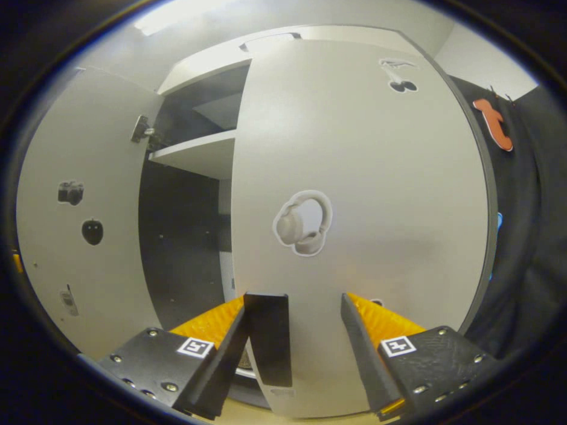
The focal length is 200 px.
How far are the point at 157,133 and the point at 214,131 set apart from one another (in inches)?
8.60

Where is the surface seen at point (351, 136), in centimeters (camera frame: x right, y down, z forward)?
(5.7, -7.4, 14.7)

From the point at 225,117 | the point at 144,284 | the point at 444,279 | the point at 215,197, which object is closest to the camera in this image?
the point at 444,279

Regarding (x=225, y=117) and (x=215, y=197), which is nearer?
(x=225, y=117)

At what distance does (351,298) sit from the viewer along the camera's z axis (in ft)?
0.416

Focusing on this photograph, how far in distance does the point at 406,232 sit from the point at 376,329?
9.2 cm

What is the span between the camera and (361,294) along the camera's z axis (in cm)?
13.7

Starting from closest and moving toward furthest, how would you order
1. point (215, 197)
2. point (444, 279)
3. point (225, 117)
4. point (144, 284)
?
point (444, 279), point (144, 284), point (225, 117), point (215, 197)

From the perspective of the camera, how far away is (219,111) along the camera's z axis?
40.3 cm

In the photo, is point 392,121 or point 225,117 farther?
point 225,117

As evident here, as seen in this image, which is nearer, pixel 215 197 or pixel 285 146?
pixel 285 146

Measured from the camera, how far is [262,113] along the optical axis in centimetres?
16.1

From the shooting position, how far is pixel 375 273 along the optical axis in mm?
136

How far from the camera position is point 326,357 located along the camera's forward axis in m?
0.137

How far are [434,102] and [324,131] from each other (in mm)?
144

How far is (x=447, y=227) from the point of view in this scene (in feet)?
0.414

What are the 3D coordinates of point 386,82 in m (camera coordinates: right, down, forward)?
(0.107, -0.162, 0.142)

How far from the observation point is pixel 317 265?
5.73 inches

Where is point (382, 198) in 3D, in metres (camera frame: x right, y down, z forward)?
(0.079, -0.013, 0.140)

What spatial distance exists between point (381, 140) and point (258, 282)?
0.570ft

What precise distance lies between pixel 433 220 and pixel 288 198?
12.7 centimetres

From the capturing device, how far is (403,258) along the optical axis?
0.133 meters

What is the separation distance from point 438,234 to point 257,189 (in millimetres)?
163
